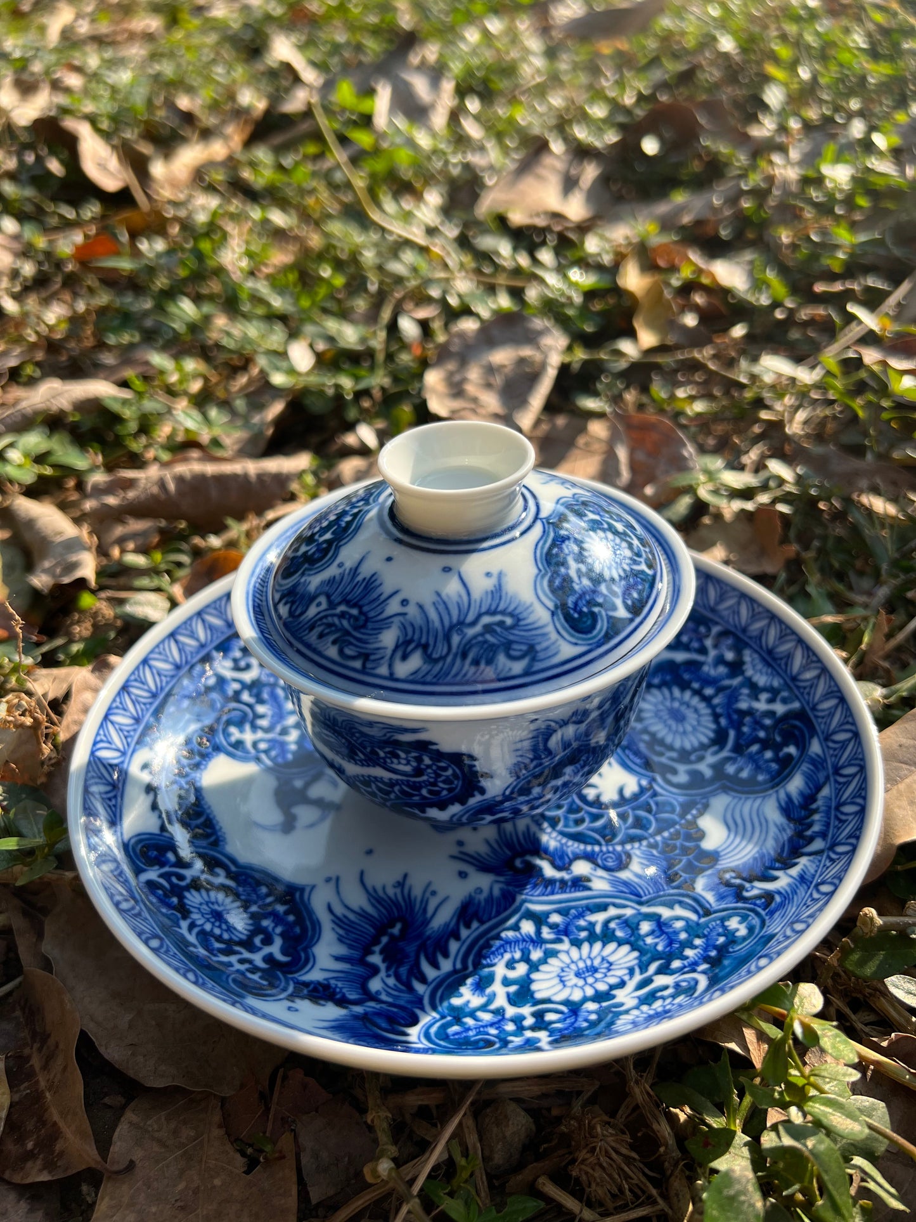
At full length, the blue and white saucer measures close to eighteen centimetres.
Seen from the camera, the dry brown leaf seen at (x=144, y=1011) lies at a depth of thirty-four centimetres.
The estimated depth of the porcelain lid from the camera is thirty-one centimetres.
